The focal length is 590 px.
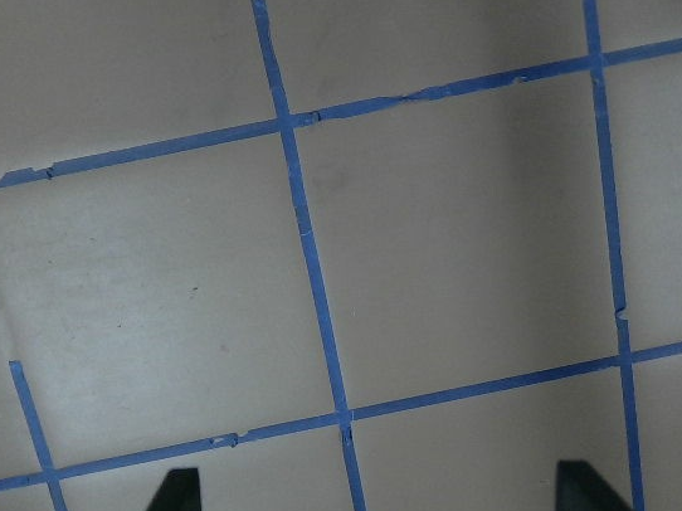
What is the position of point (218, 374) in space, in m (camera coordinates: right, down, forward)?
(-0.099, 0.096, 0.469)

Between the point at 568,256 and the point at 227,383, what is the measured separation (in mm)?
291

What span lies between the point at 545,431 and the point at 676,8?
344 millimetres

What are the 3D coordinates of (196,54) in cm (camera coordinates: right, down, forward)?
(-10.4, -14.5, 42.4)

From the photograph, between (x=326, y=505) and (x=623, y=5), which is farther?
(x=326, y=505)

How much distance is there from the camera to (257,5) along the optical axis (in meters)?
0.420

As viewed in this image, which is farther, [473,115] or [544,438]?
[544,438]

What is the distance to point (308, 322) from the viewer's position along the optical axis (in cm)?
46.5

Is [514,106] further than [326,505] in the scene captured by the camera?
No

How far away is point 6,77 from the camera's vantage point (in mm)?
419

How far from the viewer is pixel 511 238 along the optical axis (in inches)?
18.21

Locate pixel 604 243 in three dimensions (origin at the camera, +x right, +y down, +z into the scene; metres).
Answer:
(0.209, -0.009, 0.468)

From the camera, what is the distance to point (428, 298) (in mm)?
468

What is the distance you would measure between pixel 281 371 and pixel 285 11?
0.273 meters

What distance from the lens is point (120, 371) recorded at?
1.520ft

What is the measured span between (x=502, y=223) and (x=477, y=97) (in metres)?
0.098

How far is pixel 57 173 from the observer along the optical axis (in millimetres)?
433

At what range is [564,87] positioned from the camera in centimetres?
44.4

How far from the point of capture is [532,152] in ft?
1.480

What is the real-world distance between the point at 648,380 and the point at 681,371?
0.093 feet

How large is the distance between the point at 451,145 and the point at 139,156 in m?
0.234
